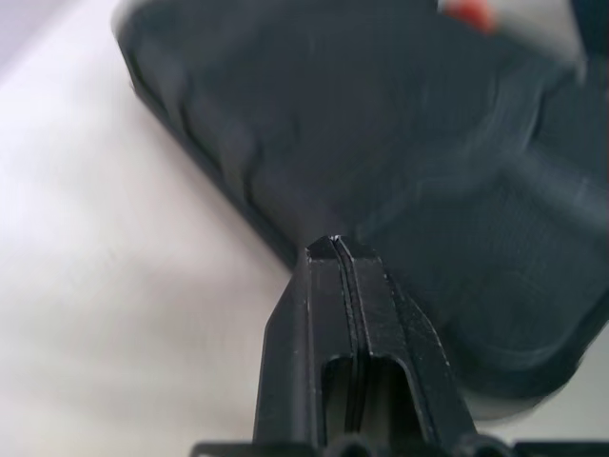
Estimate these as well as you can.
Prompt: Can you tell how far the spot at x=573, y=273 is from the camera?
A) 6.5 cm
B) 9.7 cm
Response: B) 9.7 cm

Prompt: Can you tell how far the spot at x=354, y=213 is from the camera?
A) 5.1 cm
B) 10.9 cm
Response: B) 10.9 cm

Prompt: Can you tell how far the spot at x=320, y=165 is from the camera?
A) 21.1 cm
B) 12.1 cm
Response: B) 12.1 cm

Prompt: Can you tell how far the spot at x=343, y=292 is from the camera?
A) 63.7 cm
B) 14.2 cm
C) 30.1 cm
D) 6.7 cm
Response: D) 6.7 cm

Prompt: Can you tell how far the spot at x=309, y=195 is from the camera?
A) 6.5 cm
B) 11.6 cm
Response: B) 11.6 cm

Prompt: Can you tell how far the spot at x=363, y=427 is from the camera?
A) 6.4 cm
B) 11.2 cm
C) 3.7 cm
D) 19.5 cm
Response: A) 6.4 cm

